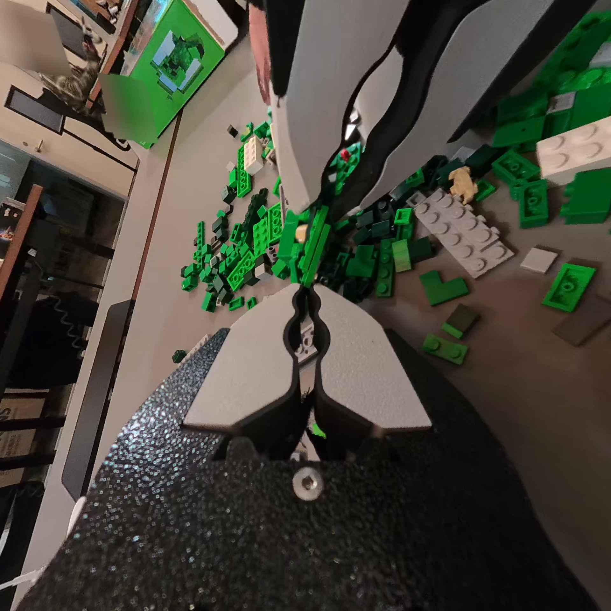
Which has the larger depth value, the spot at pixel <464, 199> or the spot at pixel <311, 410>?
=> spot at pixel <311, 410>
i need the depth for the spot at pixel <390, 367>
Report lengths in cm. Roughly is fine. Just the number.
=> 8
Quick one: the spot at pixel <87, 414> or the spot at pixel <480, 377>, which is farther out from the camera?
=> spot at pixel <87, 414>
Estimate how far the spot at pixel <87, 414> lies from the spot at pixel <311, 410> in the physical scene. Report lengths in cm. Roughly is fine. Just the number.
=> 39
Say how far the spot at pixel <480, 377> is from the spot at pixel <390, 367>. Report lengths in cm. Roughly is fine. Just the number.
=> 5
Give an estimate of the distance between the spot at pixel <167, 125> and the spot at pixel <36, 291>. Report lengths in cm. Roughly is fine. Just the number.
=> 123
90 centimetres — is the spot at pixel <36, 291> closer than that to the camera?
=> No.
